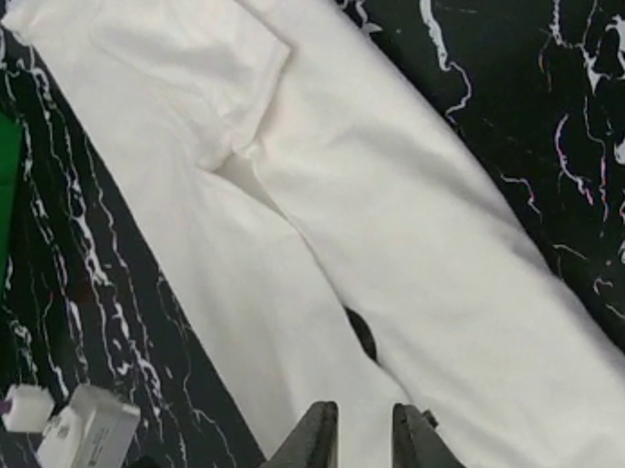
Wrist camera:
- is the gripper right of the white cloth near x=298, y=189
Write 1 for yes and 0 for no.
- 1
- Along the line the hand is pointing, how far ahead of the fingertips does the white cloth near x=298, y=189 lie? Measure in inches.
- 9.6 in
